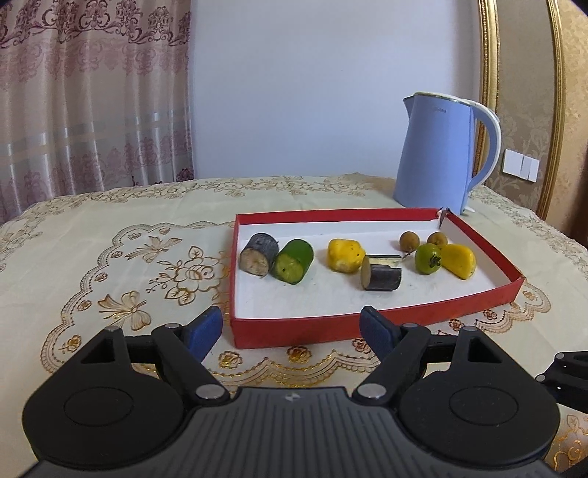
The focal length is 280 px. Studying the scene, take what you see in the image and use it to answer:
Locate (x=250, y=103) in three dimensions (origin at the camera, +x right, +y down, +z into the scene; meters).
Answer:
(-0.179, -0.609, 1.073)

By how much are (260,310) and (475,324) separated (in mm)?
214

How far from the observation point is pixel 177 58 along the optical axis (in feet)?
3.234

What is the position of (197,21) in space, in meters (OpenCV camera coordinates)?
(-0.442, -1.051, 0.917)

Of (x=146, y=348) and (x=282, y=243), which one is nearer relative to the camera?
(x=146, y=348)

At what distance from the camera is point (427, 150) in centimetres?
43.4

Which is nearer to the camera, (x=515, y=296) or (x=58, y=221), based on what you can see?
(x=515, y=296)

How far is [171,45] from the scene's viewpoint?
93.0 centimetres

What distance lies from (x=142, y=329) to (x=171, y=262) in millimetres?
110

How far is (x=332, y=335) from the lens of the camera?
0.204 m

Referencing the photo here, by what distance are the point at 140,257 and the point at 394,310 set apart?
291 millimetres

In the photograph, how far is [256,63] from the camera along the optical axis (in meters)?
0.979

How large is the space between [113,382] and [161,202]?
0.468 meters

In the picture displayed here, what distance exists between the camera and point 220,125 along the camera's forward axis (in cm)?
115.2

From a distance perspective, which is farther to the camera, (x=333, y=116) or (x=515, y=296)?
(x=333, y=116)

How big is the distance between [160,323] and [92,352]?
0.156 meters

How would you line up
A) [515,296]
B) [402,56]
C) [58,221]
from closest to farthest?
1. [515,296]
2. [58,221]
3. [402,56]

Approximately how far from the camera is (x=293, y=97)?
1016 millimetres

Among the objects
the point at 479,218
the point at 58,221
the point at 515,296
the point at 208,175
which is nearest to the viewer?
the point at 515,296

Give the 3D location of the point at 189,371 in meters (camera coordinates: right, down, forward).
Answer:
(-0.029, 0.036, 0.069)

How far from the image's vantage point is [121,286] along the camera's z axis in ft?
0.830

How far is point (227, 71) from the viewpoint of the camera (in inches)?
40.17

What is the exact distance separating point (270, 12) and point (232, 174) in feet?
2.565
